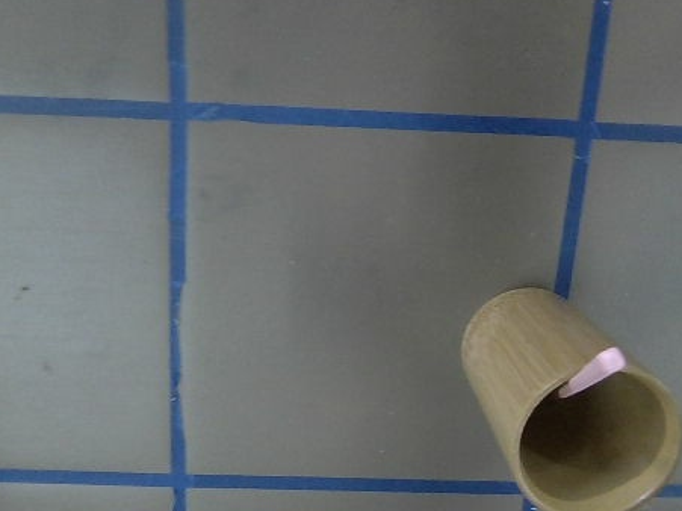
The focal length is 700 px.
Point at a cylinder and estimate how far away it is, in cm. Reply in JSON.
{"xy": [533, 334], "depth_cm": 35.4}
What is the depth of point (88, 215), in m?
0.39
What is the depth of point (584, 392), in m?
0.38
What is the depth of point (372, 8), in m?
0.37
